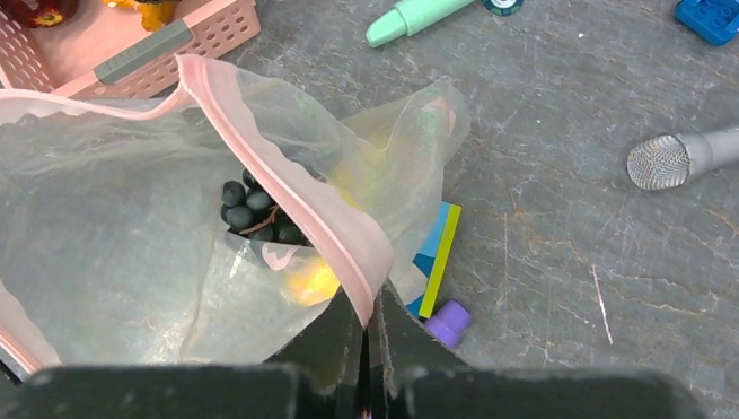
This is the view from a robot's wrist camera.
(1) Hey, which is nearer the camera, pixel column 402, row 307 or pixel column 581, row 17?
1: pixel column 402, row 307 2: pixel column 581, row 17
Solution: 1: pixel column 402, row 307
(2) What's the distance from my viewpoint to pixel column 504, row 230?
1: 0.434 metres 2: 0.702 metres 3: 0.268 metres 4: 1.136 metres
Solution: 1: 0.434 metres
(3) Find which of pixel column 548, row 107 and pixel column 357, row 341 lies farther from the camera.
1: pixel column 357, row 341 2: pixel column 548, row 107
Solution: 2: pixel column 548, row 107
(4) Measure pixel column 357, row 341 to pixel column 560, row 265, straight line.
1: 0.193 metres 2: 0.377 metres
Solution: 2: 0.377 metres
